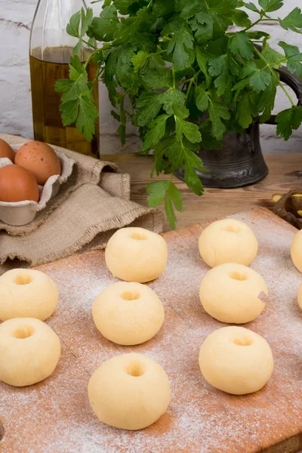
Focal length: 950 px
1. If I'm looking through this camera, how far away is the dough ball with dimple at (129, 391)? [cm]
69.6 centimetres.
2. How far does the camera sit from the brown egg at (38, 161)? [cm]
95.5 centimetres.
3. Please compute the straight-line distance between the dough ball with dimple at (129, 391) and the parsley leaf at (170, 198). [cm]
23.7 centimetres.
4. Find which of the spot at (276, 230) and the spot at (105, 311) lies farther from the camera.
The spot at (276, 230).
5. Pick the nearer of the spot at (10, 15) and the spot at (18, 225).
The spot at (18, 225).
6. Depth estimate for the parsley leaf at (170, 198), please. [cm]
87.9 centimetres.
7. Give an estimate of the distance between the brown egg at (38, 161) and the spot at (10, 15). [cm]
22.7 centimetres.
